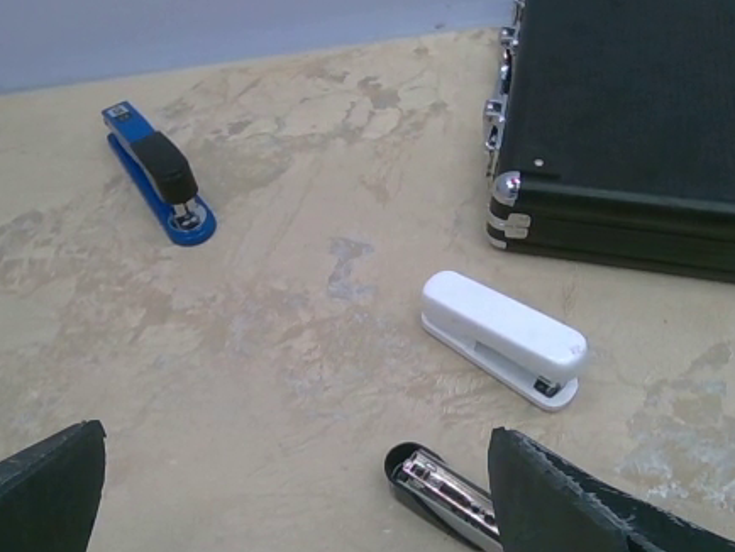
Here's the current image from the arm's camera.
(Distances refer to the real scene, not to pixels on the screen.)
Find the distance between the spot at <9, 43> and the spot at <441, 527>. Just about 58 cm.
How far is the spot at <212, 512> from where the picture was taken? 36 cm from the camera.
Depth estimate for the spot at <198, 153>, please. I'd say 55 cm.
The spot at <647, 185> — depth? Depth: 42 cm.
